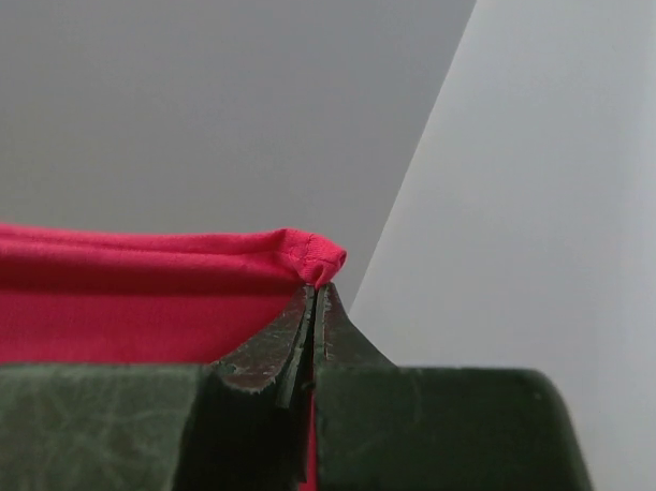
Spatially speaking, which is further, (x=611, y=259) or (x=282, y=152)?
(x=282, y=152)

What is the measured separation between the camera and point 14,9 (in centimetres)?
56.7

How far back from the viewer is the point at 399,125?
0.716 meters

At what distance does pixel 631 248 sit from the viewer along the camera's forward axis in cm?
34.5

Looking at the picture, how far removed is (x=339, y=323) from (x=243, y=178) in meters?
0.675

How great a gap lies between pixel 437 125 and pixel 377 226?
9.15 inches

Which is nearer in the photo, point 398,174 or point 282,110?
point 282,110

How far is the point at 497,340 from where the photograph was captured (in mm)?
469

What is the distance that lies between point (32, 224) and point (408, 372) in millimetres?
896

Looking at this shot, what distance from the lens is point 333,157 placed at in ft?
2.424

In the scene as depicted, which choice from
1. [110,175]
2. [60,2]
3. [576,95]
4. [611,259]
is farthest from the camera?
[110,175]

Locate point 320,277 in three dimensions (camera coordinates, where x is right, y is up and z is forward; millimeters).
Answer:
(-2, -10, 140)

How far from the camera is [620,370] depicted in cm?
34.2

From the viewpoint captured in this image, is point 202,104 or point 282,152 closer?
point 202,104

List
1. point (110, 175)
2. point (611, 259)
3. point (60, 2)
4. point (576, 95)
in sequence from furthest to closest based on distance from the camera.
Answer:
point (110, 175) > point (60, 2) > point (576, 95) > point (611, 259)

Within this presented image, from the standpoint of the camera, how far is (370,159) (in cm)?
74.8

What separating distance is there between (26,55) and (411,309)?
68.3cm

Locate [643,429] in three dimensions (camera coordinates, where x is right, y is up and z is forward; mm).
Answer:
(239, -139, 316)

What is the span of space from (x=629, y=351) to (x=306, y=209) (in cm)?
55.9

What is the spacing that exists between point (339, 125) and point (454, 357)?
40.9 cm

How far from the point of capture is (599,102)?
0.394 metres

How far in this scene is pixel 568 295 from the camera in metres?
0.398

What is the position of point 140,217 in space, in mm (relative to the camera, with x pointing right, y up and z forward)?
(-341, 52, 767)
